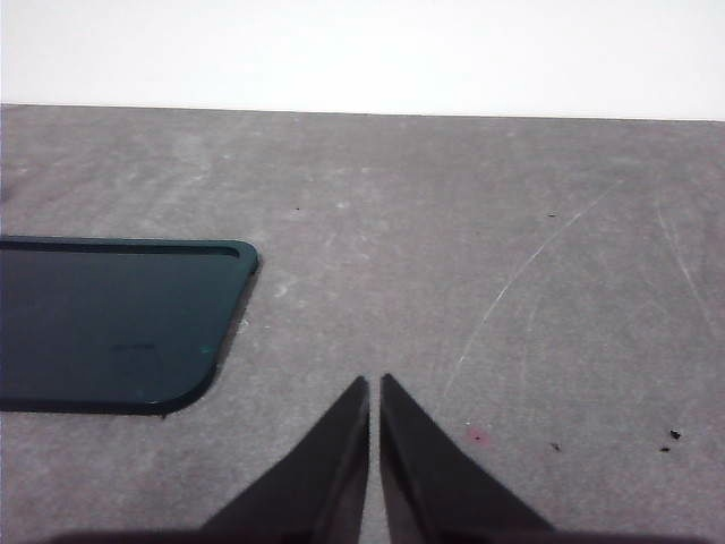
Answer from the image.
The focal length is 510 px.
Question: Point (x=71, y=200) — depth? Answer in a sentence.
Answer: From the viewpoint of this photo, point (x=71, y=200) is 468 mm away.

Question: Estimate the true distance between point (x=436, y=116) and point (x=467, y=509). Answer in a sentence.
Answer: Measured in 3D, the distance from point (x=436, y=116) to point (x=467, y=509) is 668 mm.

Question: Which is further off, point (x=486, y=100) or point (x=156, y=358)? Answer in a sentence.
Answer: From the camera's viewpoint, the farther of point (x=486, y=100) and point (x=156, y=358) is point (x=486, y=100).

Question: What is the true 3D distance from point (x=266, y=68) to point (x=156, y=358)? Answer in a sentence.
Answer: The distance of point (x=266, y=68) from point (x=156, y=358) is about 484 mm.

